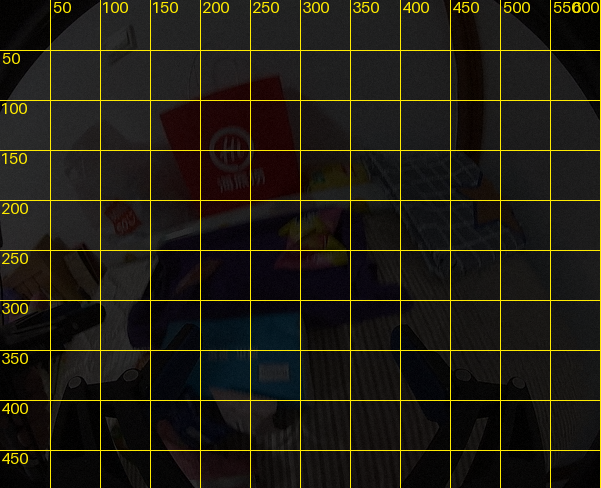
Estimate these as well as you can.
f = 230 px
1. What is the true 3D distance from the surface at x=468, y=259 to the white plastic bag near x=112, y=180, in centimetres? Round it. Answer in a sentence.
Measured in 3D, the distance from the surface at x=468, y=259 to the white plastic bag near x=112, y=180 is 62 cm.
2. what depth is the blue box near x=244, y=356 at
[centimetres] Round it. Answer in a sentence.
The blue box near x=244, y=356 sits 19 cm from the camera.
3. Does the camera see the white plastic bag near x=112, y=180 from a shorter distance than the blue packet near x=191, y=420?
No.
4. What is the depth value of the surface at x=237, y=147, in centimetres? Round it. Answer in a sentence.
Measured from the camera, the surface at x=237, y=147 is 37 cm away.
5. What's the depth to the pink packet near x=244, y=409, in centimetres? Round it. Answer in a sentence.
From the viewpoint of this photo, the pink packet near x=244, y=409 is 15 cm away.
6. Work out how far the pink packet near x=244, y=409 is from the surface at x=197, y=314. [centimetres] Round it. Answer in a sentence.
A string stretched from the pink packet near x=244, y=409 to the surface at x=197, y=314 would measure 19 cm.
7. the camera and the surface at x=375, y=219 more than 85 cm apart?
No.
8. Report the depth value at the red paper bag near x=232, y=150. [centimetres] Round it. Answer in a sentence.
In this image, the depth of the red paper bag near x=232, y=150 is roughly 37 cm.
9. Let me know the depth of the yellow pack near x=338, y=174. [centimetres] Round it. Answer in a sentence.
Seen from the camera, the yellow pack near x=338, y=174 lies at a depth of 46 cm.
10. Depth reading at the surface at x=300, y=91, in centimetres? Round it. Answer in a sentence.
The estimated depth of the surface at x=300, y=91 from the camera is 39 cm.
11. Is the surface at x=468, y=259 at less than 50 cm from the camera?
Yes.
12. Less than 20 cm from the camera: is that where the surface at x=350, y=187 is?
No.
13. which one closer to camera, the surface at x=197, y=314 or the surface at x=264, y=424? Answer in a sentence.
From the camera's viewpoint, the closer of the surface at x=197, y=314 and the surface at x=264, y=424 is the surface at x=264, y=424.
